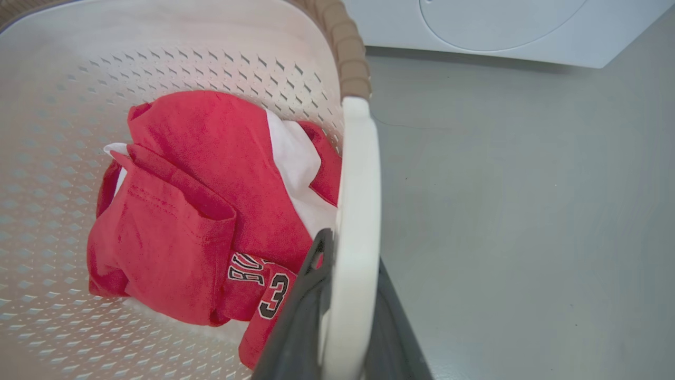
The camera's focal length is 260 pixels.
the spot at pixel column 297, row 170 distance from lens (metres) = 0.171
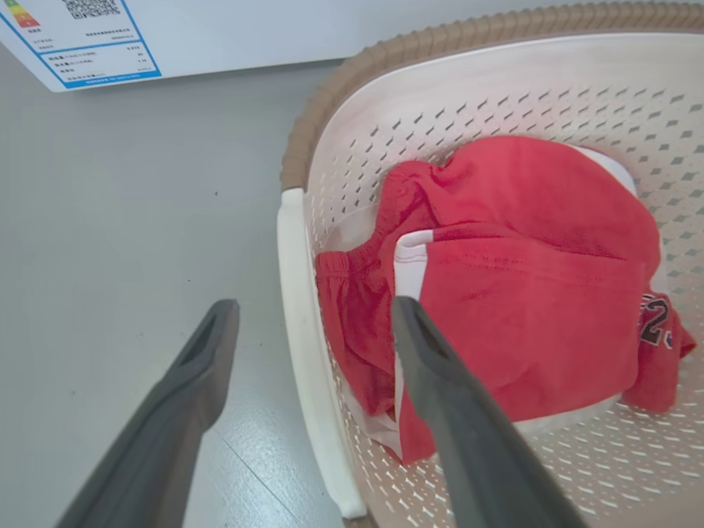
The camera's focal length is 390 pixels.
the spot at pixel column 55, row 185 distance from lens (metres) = 0.270
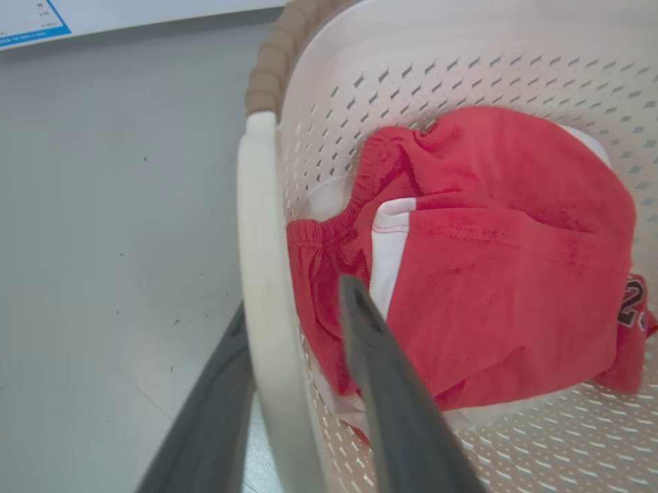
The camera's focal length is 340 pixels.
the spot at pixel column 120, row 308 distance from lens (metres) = 0.218
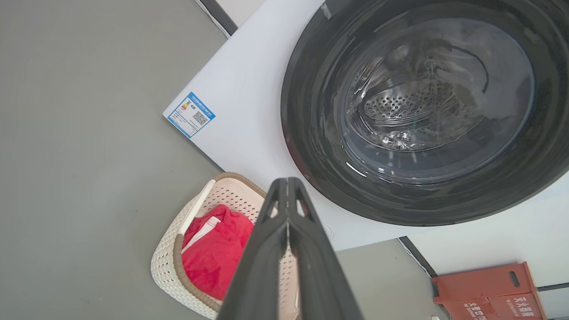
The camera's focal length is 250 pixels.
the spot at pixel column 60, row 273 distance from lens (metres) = 0.349
